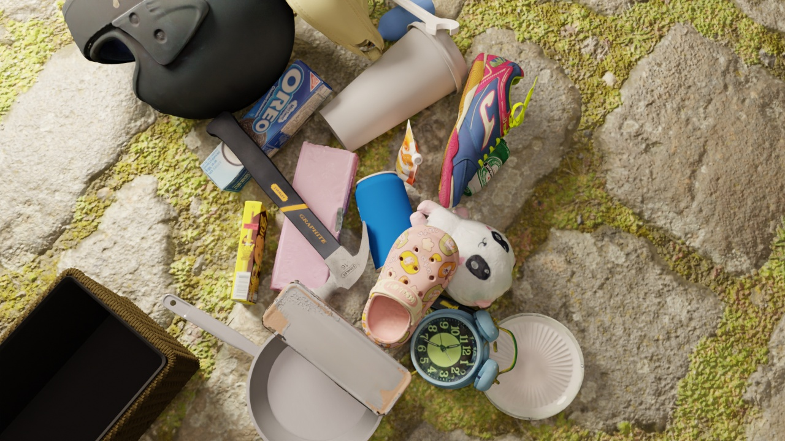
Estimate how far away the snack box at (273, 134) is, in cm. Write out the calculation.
Edges: (316, 73), (214, 184)
True size across the view ≈ 23.0 cm
Size in pixels = √((316 − 214)² + (184 − 73)²) = 151 px
Focal length ≈ 560 px
Depth = focal length × true size ÷ size in pixels = 560 × 23.0 ÷ 151 = 85.3 cm
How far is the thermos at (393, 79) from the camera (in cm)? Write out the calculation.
Edges: (325, 121), (455, 45)
True size across the view ≈ 23.7 cm
Size in pixels = √((455 − 325)² + (121 − 45)²) = 151 px
Depth = focal length × true size ÷ size in pixels = 560 × 23.7 ÷ 151 = 87.9 cm
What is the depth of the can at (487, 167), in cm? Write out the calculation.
Edges: (506, 142), (466, 195)
True size across the view ≈ 10.6 cm
Size in pixels = √((506 − 466)² + (195 − 142)²) = 66 px
Depth = focal length × true size ÷ size in pixels = 560 × 10.6 ÷ 66 = 89.9 cm
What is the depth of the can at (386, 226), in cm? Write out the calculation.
Edges: (359, 180), (384, 264)
True size across the view ≈ 13.3 cm
Size in pixels = √((384 − 359)² + (264 − 180)²) = 88 px
Depth = focal length × true size ÷ size in pixels = 560 × 13.3 ÷ 88 = 84.6 cm
